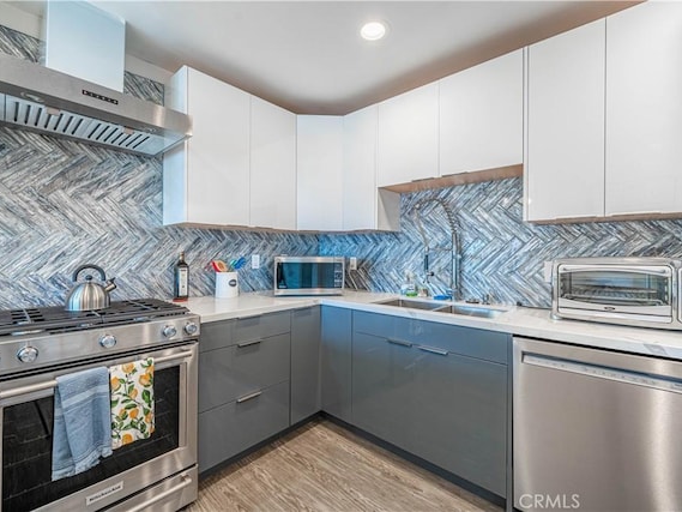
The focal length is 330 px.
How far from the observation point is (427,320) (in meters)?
1.80

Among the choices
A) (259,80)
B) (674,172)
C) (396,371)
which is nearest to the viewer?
(674,172)

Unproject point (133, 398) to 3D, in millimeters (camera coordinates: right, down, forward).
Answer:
(-848, 583, 1345)

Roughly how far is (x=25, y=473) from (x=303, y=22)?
7.40 ft

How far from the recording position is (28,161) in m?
1.67

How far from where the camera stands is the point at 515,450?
1511mm

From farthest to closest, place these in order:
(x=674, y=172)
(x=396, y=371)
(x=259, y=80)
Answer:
(x=259, y=80), (x=396, y=371), (x=674, y=172)

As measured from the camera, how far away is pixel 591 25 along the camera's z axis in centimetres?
155

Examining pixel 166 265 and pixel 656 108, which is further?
pixel 166 265

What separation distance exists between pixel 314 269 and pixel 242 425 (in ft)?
3.59

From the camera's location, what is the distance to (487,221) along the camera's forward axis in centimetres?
219

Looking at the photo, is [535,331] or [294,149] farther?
[294,149]

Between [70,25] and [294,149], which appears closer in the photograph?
[70,25]

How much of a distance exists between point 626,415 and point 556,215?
894 millimetres

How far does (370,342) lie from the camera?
2059mm

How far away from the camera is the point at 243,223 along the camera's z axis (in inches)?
87.7

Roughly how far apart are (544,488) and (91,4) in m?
3.04

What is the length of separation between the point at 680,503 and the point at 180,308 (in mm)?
2154

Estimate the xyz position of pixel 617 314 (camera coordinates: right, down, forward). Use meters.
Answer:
(1.21, 0.26, 1.47)

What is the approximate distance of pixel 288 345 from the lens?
212 cm

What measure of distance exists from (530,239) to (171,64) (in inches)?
98.4

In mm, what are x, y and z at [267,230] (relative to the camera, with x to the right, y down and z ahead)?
(-572, -196, 2578)

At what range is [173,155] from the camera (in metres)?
2.04
